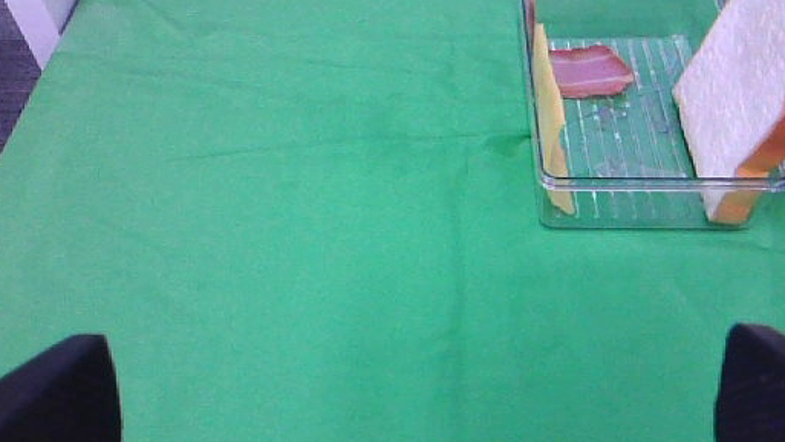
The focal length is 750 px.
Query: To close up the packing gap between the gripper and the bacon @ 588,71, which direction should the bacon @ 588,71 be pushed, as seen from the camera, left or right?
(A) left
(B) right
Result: (A) left
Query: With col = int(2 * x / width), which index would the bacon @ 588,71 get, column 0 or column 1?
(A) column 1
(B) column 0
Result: (A) column 1
